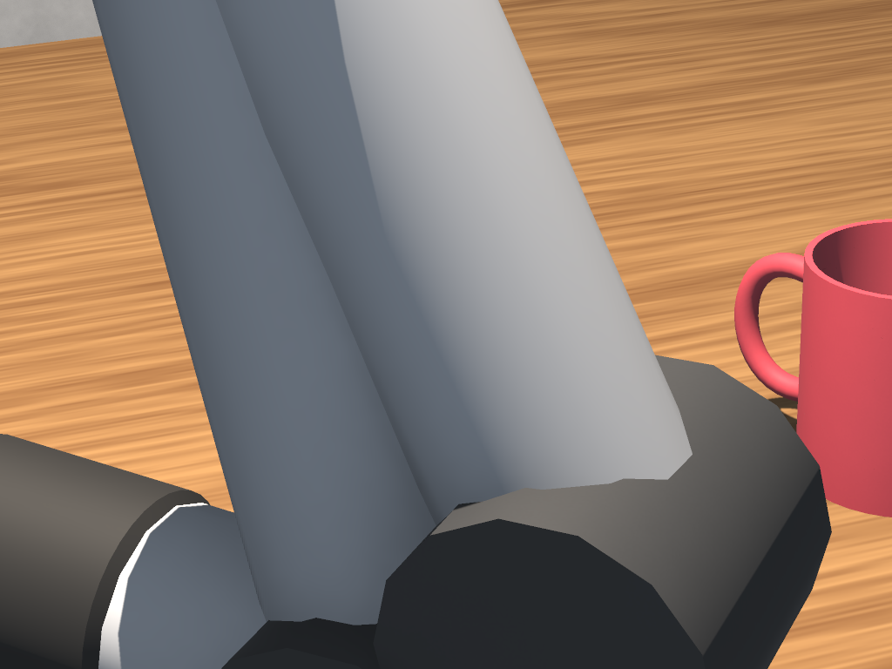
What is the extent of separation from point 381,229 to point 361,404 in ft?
0.145

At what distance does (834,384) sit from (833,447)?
27 mm

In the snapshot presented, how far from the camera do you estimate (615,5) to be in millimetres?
1446

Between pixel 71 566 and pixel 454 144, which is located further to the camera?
pixel 71 566

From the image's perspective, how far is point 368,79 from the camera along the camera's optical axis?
38.6 cm

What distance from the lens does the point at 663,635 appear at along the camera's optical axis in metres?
0.388

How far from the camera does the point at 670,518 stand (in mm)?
403

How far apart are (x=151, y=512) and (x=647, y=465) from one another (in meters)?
0.138

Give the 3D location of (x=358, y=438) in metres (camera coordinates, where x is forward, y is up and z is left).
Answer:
(0.422, -0.022, 0.019)

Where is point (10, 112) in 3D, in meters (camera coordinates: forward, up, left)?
(1.268, 0.141, 0.278)

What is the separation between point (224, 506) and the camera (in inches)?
31.33

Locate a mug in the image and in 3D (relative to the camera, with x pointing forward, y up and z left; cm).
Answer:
(835,357), at (75.7, -0.9, -14.8)

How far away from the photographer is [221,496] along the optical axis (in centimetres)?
80.3

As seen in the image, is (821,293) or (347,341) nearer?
(347,341)

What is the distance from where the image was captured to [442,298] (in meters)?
0.396

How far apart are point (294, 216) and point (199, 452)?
0.444 meters

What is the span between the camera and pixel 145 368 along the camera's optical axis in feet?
3.004

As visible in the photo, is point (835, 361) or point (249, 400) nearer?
point (249, 400)
